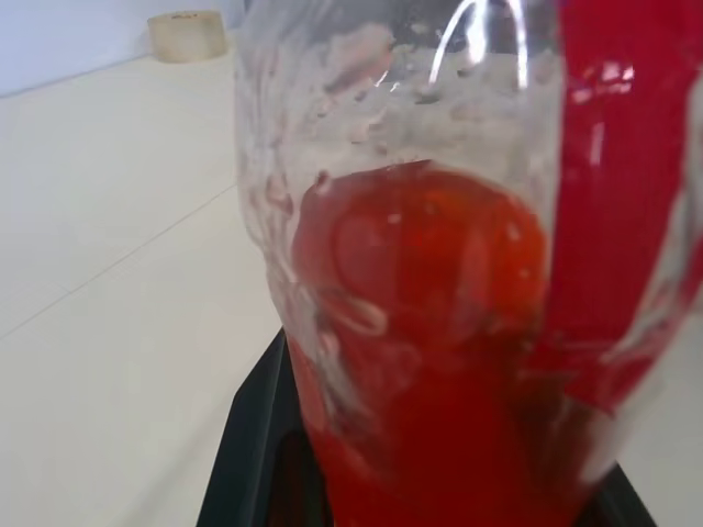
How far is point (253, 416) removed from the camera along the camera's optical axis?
0.216 feet

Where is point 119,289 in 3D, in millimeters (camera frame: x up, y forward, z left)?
(-12, 222, 121)

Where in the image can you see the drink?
(430,329)

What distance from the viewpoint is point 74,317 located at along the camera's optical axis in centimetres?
20.8

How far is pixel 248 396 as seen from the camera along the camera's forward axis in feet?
0.229

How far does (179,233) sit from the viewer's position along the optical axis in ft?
0.849

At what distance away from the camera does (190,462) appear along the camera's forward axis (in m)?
0.148

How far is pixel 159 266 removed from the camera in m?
0.236

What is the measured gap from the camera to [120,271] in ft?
0.767

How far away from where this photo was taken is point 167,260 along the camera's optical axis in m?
0.239
